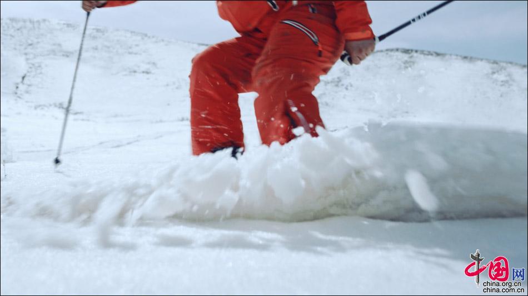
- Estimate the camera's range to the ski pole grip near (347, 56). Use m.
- 2.29 metres
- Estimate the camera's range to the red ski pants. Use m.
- 2.04 metres
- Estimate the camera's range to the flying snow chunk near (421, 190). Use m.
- 1.49 metres
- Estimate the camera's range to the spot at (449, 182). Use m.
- 1.48 metres
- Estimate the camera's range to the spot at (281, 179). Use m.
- 1.50 metres
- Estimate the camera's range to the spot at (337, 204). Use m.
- 1.53 metres
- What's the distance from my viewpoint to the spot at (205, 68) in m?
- 2.32 metres
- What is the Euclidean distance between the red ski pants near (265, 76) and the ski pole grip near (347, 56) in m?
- 0.47 metres
